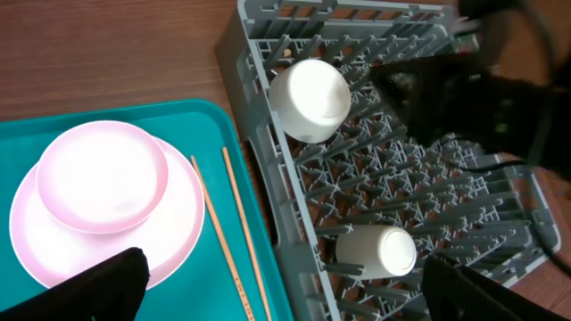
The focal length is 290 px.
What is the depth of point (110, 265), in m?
0.077
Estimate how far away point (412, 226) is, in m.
0.502
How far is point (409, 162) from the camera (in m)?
0.518
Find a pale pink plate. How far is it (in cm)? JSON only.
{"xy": [53, 259], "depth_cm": 29.9}
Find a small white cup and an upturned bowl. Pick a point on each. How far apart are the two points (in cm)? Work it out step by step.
Small white cup: pixel (376, 251), depth ≈ 33.5 cm
Upturned bowl: pixel (102, 174), depth ≈ 33.6 cm
Difference across the image ≈ 33.3 cm
Depth difference = 33.6 - 33.5 = 0.1 cm
Distance = sqrt(difference across the image^2 + depth difference^2) = sqrt(33.3^2 + 0.1^2) = 33.3 cm
